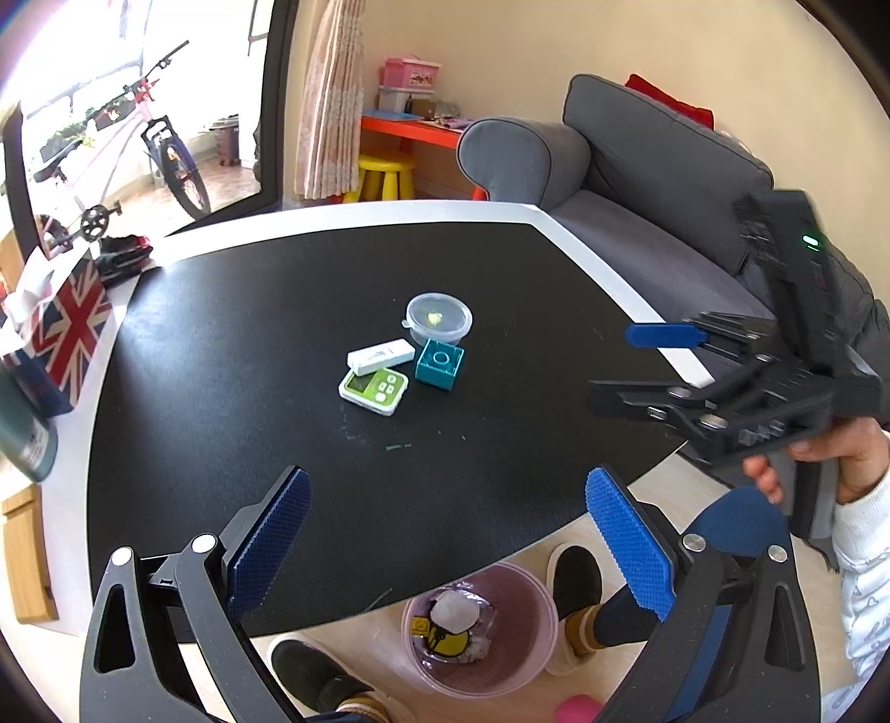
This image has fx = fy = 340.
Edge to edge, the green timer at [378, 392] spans 0.048m.
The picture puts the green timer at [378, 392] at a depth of 0.259m.
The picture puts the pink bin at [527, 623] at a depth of 0.424m.
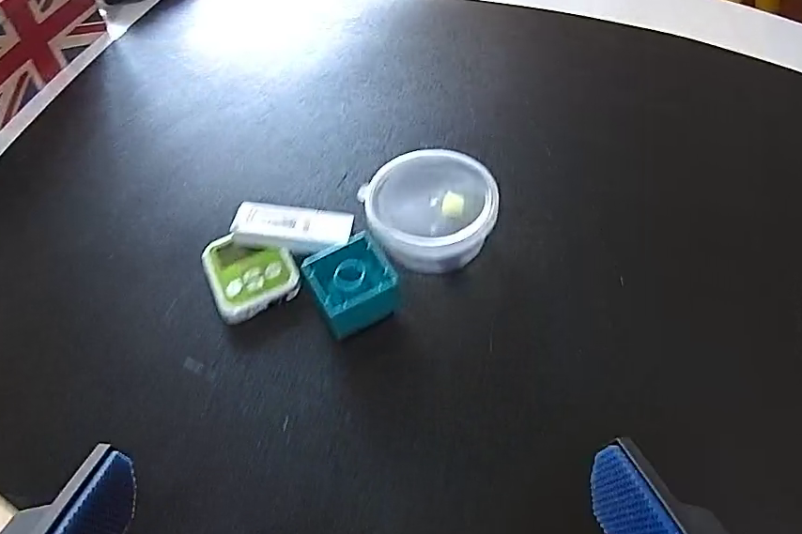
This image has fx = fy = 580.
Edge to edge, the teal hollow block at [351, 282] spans 0.034m.
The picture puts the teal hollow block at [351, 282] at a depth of 0.239m.
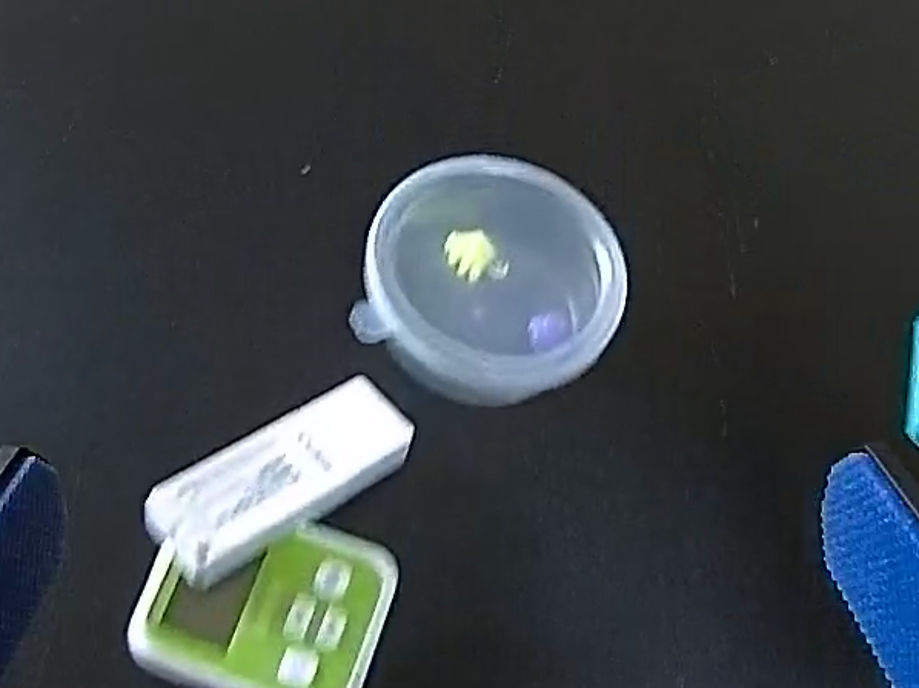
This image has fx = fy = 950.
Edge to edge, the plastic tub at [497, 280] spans 0.059m.
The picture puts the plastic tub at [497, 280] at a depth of 0.218m.
